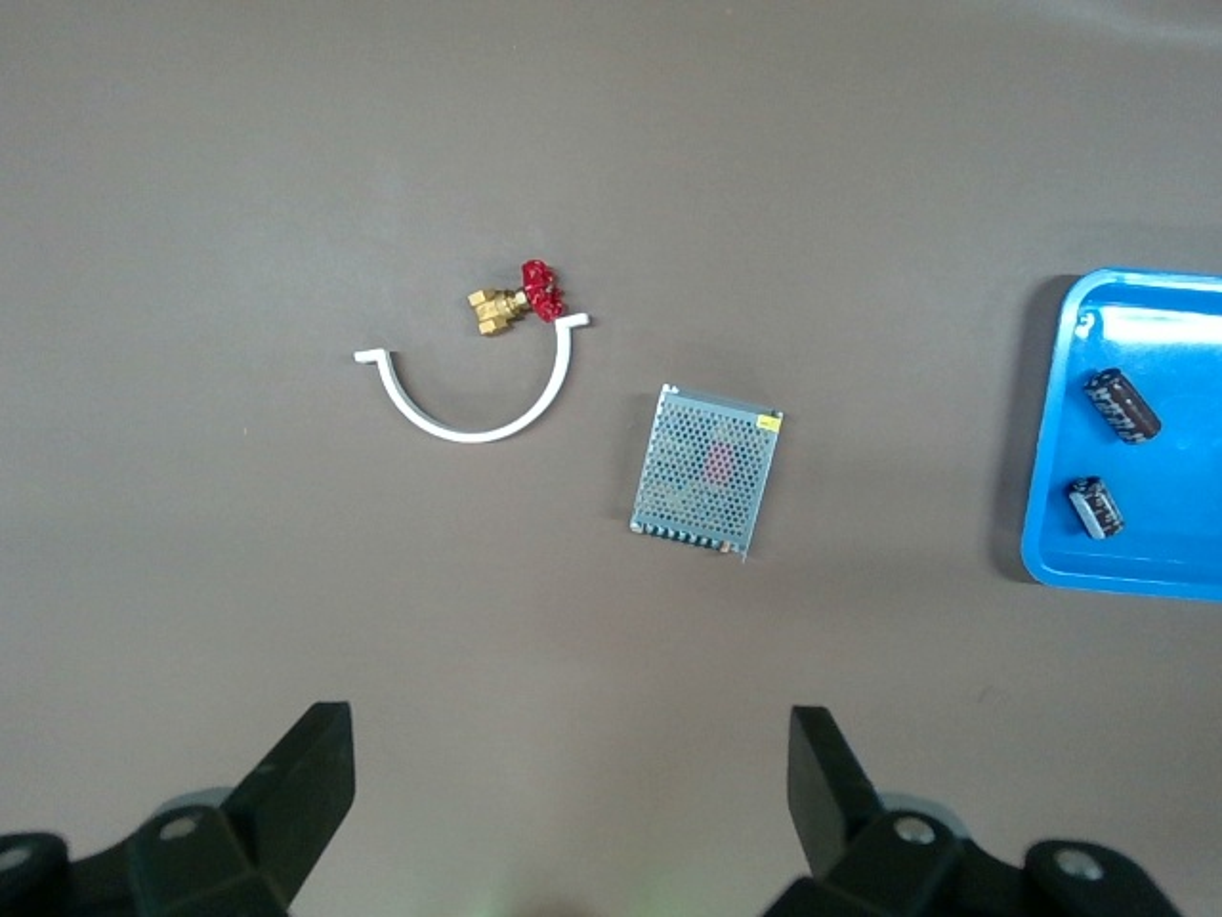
### Using depth, how far is the capacitor seen at <1117, 400> from the perforated metal box seen at <711, 449>? In inches, please. Round it.
13 in

### To pick up the perforated metal box seen at <711, 449>, how wide is it across? In inches, please. Round it.
I'd put it at 4 in.

### depth from camera for the red valve seen at <545, 297>
In inches, please. Round it.
23 in or so.

